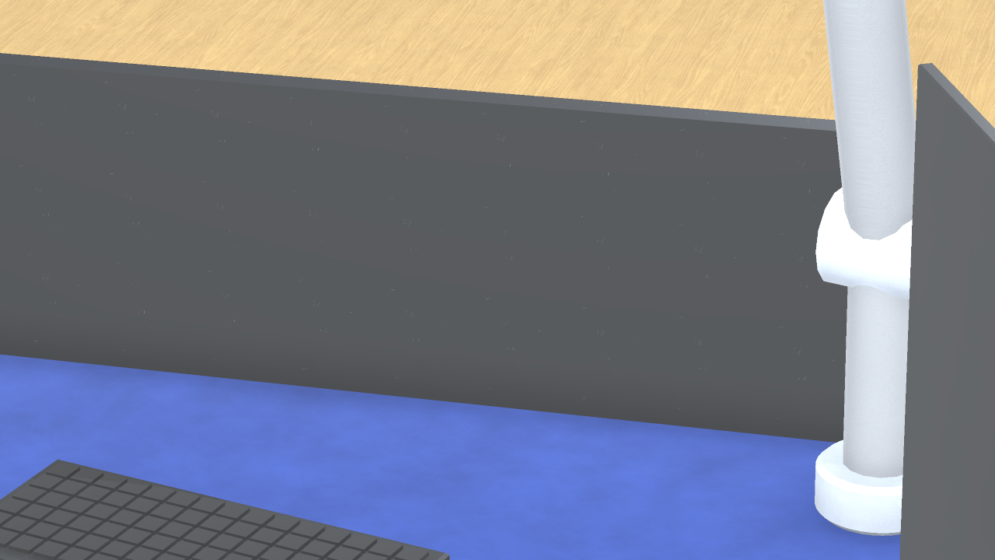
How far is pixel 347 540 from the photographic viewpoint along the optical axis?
205.9 cm

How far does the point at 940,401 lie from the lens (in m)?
1.64

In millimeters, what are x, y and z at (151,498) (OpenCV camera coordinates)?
(-226, 143, 2117)

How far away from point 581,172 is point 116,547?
1.324ft

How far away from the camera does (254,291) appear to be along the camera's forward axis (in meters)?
2.29

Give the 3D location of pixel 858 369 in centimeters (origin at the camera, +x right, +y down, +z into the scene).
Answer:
(23.0, 5.7, 206.4)

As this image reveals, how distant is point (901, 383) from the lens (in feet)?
6.76

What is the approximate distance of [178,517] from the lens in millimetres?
2091

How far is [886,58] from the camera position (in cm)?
194.1

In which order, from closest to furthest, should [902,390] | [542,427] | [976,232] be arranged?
[976,232]
[902,390]
[542,427]

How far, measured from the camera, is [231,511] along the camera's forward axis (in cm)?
209.7

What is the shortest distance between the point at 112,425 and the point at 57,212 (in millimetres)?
163

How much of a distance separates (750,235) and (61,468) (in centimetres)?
48.5

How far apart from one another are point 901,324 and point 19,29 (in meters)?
3.45

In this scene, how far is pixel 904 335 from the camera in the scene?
80.64 inches

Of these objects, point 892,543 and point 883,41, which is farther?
point 892,543

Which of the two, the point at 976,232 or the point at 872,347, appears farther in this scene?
the point at 872,347

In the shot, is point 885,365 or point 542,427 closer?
point 885,365

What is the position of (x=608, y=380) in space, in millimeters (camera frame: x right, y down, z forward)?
(76, 69, 2240)

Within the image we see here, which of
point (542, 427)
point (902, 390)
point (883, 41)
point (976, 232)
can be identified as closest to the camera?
point (976, 232)

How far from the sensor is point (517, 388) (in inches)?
89.02

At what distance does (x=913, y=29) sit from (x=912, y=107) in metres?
3.29

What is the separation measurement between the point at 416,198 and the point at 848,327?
33.3 cm
